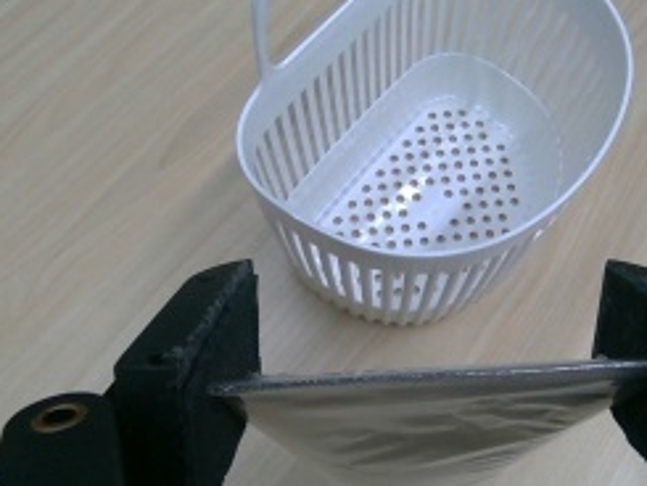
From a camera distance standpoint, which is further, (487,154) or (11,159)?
(11,159)

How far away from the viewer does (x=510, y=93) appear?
0.297 metres

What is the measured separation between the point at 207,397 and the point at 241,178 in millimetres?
248

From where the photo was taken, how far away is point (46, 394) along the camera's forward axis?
0.906 ft

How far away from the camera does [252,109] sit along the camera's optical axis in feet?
0.693

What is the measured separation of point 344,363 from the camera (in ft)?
0.884

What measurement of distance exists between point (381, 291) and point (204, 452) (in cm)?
15.5

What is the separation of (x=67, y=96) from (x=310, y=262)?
20.6 centimetres

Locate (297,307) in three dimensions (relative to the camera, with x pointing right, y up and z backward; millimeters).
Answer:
(-12, -32, -283)

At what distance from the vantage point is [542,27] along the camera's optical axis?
25.5cm

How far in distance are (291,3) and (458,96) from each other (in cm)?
12.6

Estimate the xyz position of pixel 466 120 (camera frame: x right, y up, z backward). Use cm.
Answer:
(8.0, 6.9, -31.7)

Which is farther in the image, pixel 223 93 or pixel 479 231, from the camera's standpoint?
pixel 223 93

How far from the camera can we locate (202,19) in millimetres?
368

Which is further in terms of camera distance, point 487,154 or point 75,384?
point 487,154

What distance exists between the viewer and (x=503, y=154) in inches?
12.06

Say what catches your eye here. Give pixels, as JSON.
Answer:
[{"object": "silvery flat pouch", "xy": [413, 426]}]

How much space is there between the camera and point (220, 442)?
0.082 m
